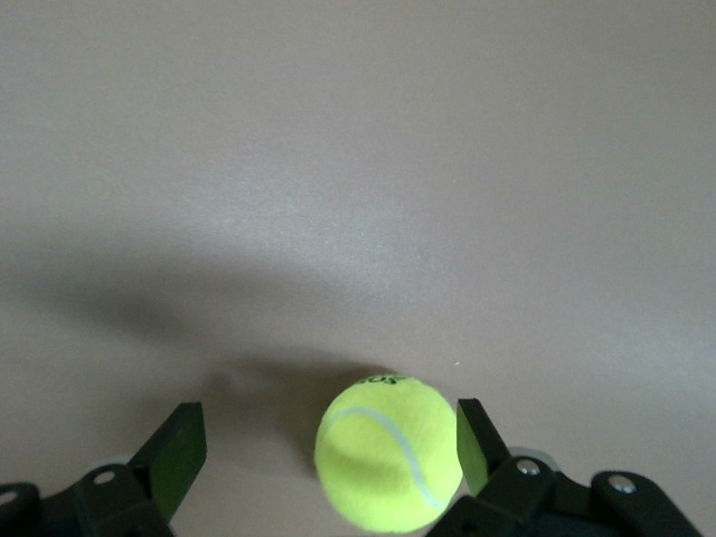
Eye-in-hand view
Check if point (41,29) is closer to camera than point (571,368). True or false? True.
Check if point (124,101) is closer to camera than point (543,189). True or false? True.
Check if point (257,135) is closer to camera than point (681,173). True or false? True.
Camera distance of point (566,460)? Point (566,460) lies at roughly 243 millimetres from the camera.
